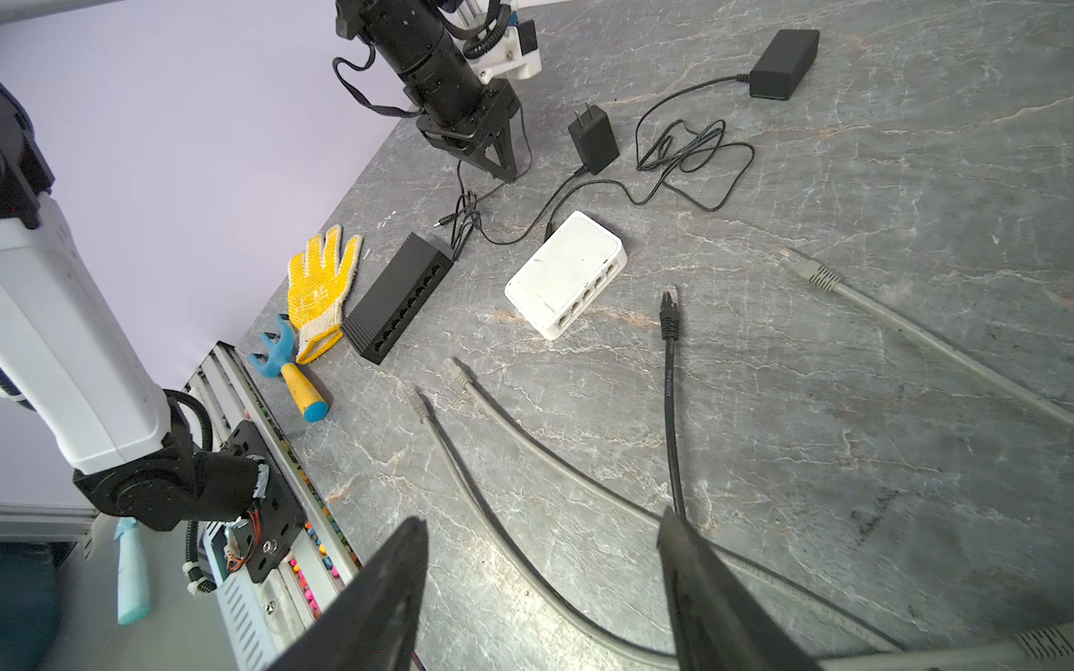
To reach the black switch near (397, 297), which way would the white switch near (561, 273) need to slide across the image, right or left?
left
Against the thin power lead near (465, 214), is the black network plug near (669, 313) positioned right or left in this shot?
right
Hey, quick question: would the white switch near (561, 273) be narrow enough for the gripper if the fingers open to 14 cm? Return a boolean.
true
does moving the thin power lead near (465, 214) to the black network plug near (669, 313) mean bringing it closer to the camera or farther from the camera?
closer
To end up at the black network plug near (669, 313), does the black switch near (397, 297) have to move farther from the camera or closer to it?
closer
